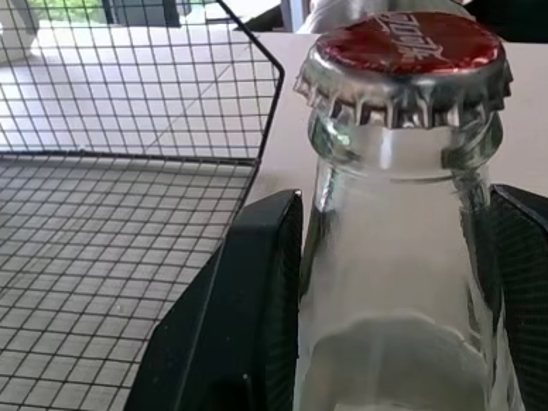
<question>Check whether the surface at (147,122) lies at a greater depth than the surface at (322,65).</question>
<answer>Yep</answer>
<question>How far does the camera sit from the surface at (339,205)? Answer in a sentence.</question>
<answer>The camera is 86mm from the surface at (339,205).</answer>
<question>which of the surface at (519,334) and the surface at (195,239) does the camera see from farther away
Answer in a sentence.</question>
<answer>The surface at (195,239) is more distant.</answer>
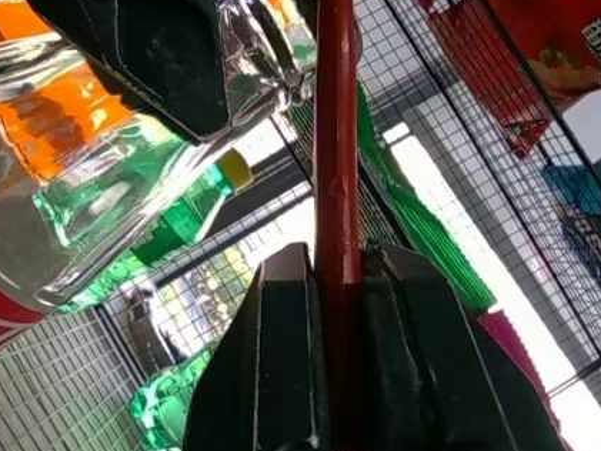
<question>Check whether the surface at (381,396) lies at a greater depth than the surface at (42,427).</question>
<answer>Nope</answer>
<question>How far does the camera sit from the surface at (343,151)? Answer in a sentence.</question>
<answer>The camera is 87mm from the surface at (343,151).</answer>
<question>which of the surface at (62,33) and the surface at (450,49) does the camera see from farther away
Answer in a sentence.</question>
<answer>The surface at (450,49) is more distant.</answer>
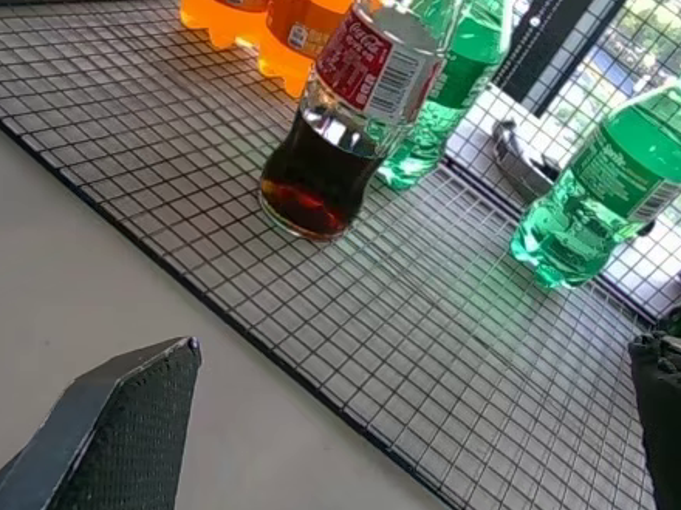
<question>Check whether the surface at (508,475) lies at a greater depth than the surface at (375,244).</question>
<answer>Nope</answer>
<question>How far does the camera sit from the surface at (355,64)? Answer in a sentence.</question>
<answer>The camera is 270mm from the surface at (355,64).</answer>
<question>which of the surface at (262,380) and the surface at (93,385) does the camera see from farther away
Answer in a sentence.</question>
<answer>The surface at (262,380) is more distant.</answer>
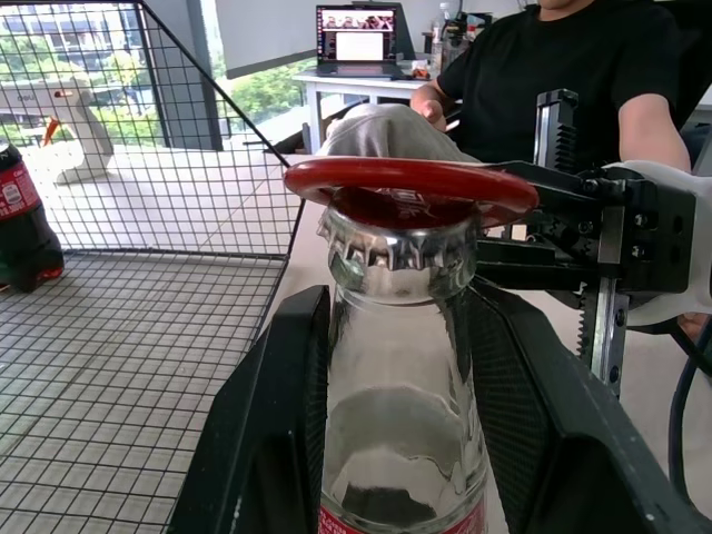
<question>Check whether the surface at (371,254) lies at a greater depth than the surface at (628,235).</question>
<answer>Nope</answer>
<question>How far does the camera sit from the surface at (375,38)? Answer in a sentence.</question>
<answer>The camera is 1711mm from the surface at (375,38).</answer>
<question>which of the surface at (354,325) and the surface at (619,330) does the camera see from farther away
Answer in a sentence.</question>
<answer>The surface at (619,330) is more distant.</answer>
